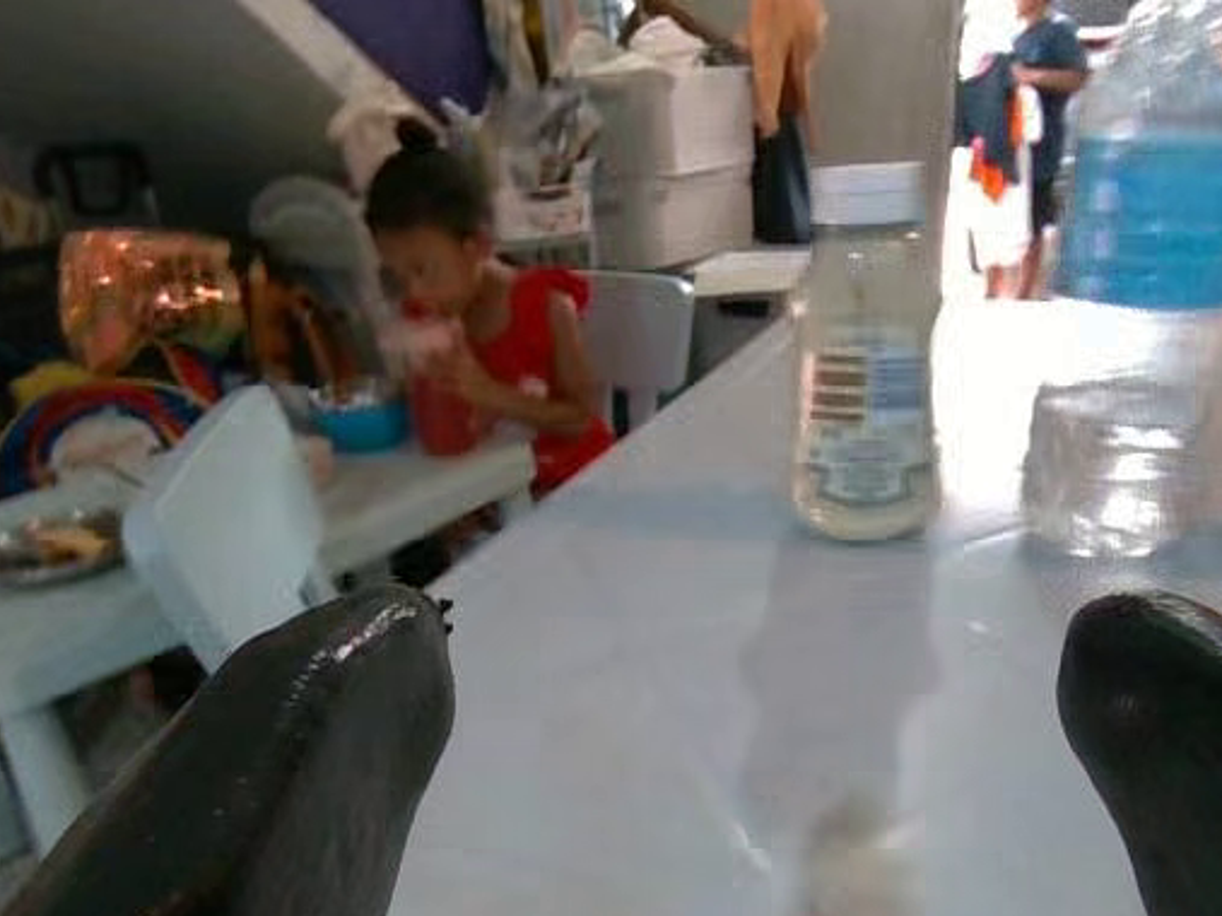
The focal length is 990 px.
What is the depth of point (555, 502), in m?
0.446
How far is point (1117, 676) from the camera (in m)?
0.093
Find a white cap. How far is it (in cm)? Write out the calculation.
Pixel: (852, 194)
Edges: (813, 194), (924, 194)
Size in the image = 924 - 813 = 111 px
Actual size ≈ 3.9 cm
Depth = focal length · actual size / size in the image = 990 · 3.9 / 111 = 34.8 cm
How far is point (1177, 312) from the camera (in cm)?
32.6
